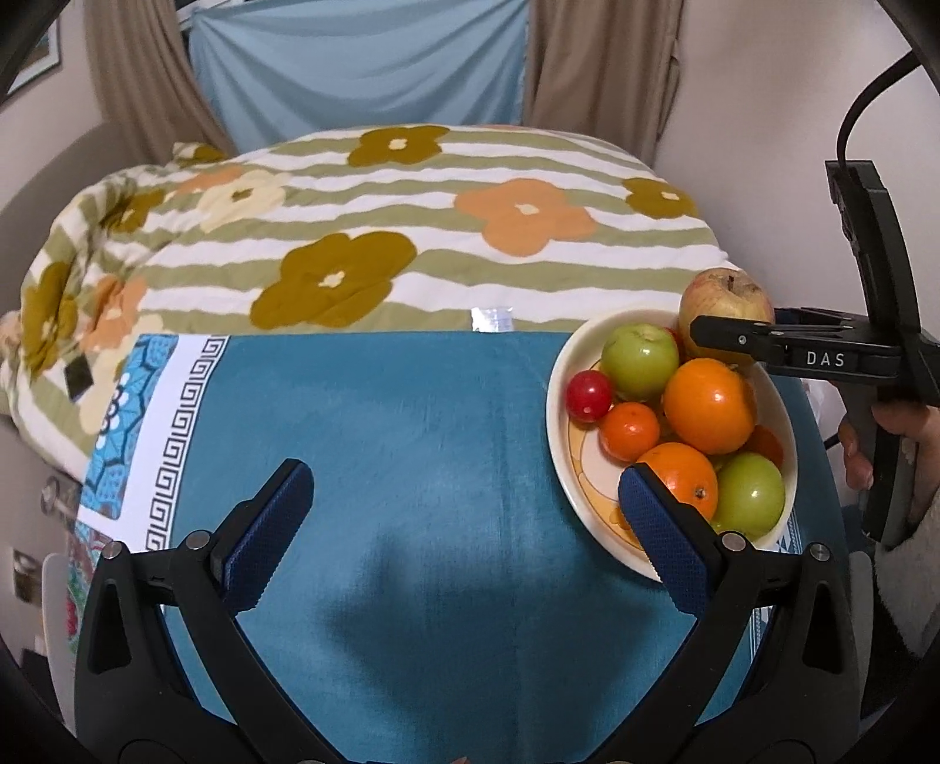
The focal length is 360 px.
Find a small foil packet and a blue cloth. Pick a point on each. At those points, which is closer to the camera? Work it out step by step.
Small foil packet: pixel (487, 319), depth ≈ 52.4 cm
Blue cloth: pixel (471, 62), depth ≈ 100.6 cm
Compare the depths: 52.4 < 100.6
Closer: small foil packet
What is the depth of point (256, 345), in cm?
26.3
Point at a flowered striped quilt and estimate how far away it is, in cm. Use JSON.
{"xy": [409, 226], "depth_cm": 64.6}
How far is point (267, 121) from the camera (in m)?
1.060
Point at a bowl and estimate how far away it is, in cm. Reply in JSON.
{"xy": [588, 476], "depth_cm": 20.2}
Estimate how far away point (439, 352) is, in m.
0.265
